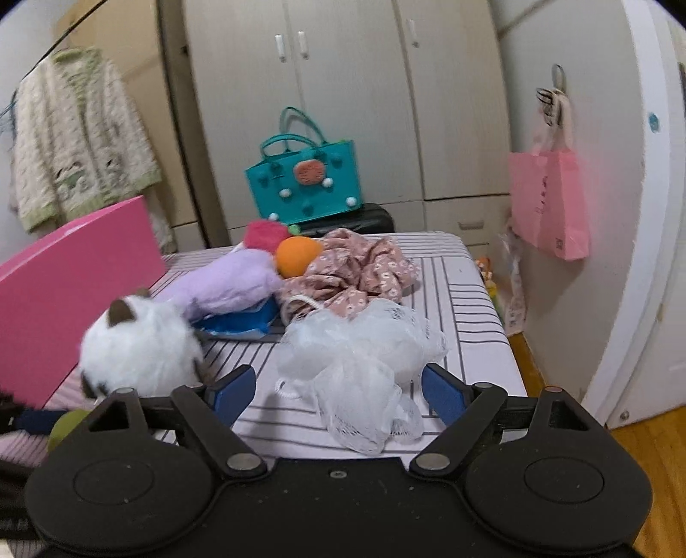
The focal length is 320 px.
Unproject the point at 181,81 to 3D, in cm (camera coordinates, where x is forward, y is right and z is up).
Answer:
(96.3, -63.8, 87.9)

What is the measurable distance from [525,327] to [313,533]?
123.7 cm

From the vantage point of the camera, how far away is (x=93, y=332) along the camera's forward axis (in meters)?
0.13

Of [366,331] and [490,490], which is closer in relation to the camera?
[490,490]

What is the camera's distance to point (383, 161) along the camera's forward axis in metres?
0.97

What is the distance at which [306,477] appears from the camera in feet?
0.17

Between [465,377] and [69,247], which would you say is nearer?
[465,377]

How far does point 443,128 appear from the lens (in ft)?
2.98

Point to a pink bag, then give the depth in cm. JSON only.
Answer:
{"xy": [548, 201], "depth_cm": 65.2}

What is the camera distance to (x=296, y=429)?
149mm

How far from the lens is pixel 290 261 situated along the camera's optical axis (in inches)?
9.25

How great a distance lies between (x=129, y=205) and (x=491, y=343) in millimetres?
394

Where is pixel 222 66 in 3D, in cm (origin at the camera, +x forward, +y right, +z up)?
(79.7, -38.2, 76.3)

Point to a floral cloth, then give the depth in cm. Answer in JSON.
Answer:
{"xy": [360, 268], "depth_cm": 22.7}

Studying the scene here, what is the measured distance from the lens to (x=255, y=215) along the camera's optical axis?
1.06 m

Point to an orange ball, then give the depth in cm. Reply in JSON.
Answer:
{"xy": [296, 256], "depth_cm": 23.5}

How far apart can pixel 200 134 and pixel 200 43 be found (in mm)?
429

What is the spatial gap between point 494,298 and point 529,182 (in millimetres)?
470

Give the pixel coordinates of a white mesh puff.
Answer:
[360,369]

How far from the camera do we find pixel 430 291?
0.25 meters

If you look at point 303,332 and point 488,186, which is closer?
point 303,332
